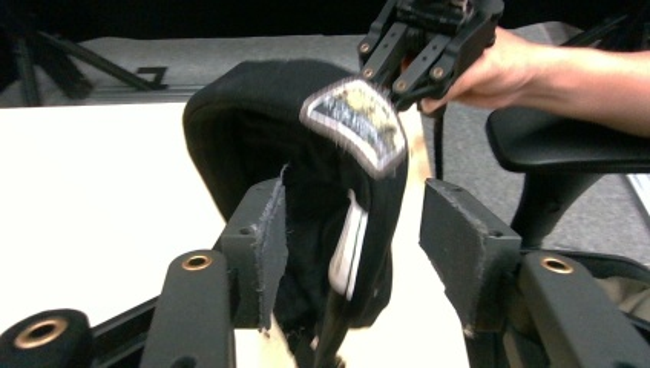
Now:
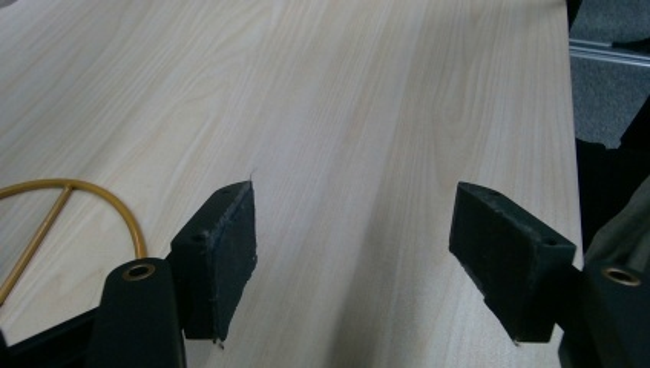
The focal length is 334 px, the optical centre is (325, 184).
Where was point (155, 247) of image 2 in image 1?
out of view
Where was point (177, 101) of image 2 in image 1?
out of view
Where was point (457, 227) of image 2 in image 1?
on the gripper
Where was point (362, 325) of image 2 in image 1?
out of view
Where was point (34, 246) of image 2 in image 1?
out of view
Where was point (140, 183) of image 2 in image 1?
out of view
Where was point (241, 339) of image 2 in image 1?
out of view
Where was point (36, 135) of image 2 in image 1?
out of view
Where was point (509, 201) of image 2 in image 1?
on the gripper
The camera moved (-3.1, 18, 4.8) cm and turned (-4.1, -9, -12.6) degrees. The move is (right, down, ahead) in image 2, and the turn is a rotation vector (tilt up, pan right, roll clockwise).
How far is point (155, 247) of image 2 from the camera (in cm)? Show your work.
In image 1: out of view, so can't triangulate
Depth by eye ≈ 18.3 cm
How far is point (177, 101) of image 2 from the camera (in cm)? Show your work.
In image 1: out of view, so can't triangulate
Depth by eye ≈ 23.8 cm
